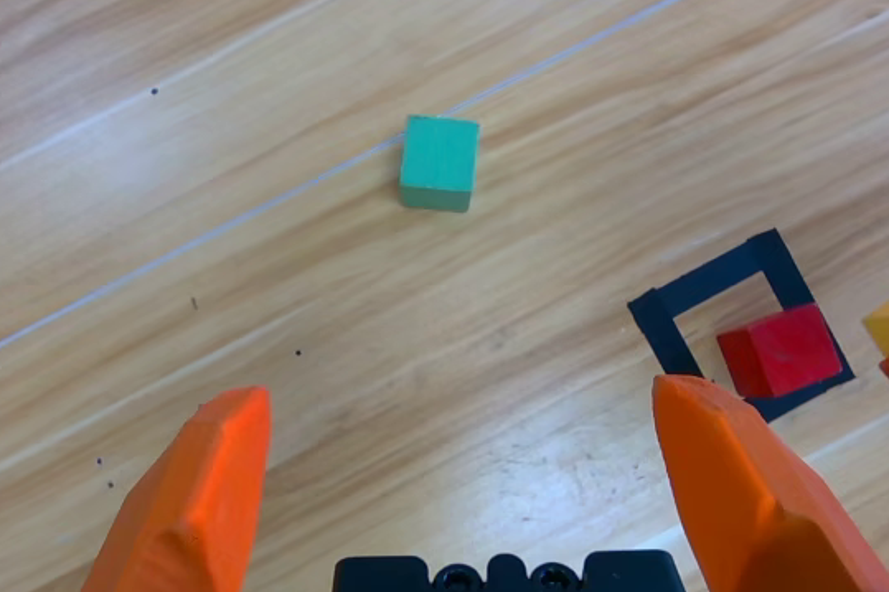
Getting the red cube at pixel (784, 352) to the green cube at pixel (441, 154) means moving it which way on screen, right or left?
A. left B. right
=> A. left
Assuming the red cube at pixel (784, 352) stays put, should the green cube at pixel (441, 154) be carried down or up in the picture to reach it?
A. up B. down
=> B. down
Is the green cube at pixel (441, 154) wider than a width of 4.9 cm?
A. Yes B. No
=> B. No
